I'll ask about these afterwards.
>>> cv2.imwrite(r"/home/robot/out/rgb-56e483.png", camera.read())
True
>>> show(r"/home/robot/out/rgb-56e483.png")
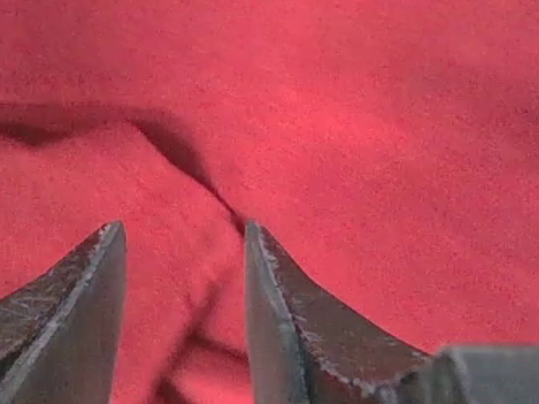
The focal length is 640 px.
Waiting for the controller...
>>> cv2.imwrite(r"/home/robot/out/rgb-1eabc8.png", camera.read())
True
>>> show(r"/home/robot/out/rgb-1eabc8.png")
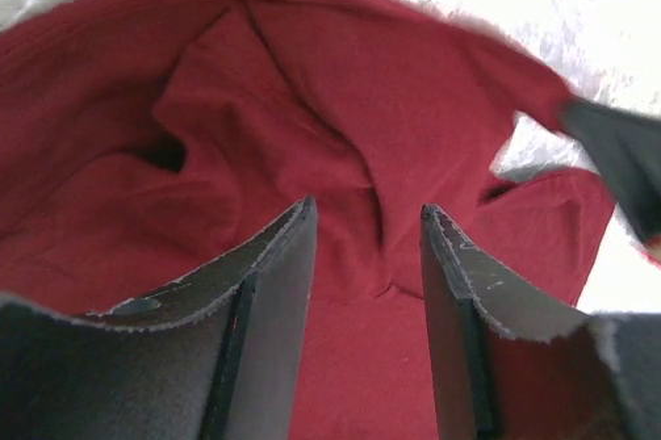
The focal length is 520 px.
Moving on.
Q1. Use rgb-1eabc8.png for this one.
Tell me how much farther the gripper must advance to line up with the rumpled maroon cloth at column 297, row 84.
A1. Approx. 9.8 centimetres

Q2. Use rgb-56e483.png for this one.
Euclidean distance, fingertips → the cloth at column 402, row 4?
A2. Approx. 10.6 centimetres

